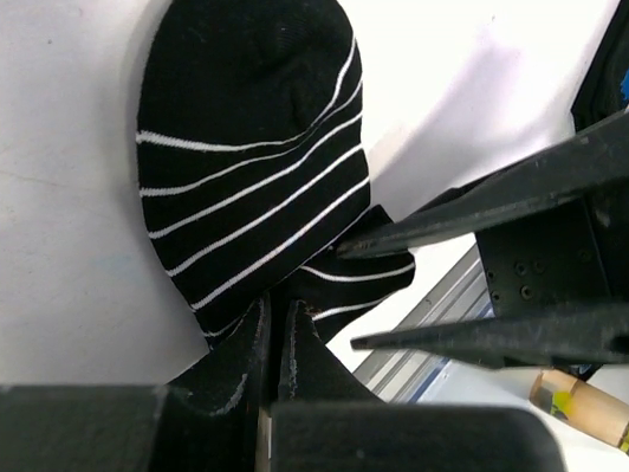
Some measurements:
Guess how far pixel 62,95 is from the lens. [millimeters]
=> 93 millimeters
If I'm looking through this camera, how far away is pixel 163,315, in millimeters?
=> 131 millimeters
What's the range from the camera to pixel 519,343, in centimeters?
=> 14.8 centimeters
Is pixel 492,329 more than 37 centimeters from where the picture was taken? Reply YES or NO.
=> NO
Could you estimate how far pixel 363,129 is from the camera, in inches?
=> 6.8 inches
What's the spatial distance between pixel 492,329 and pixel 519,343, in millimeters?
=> 9 millimeters
